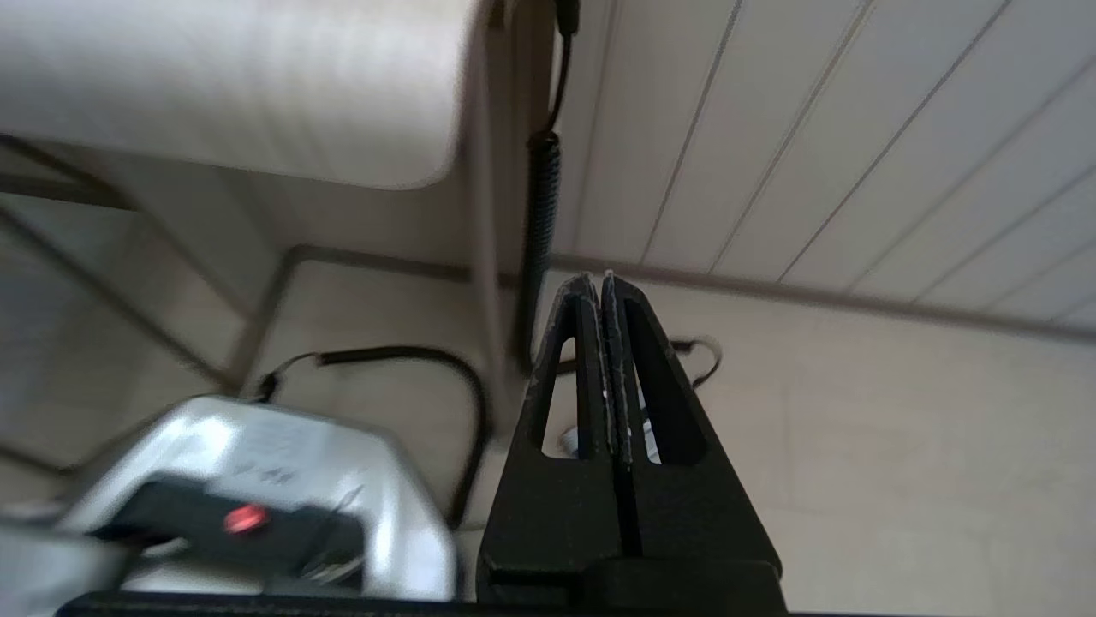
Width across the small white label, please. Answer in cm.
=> 10.8 centimeters
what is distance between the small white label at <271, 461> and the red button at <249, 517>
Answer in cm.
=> 6.8 centimeters
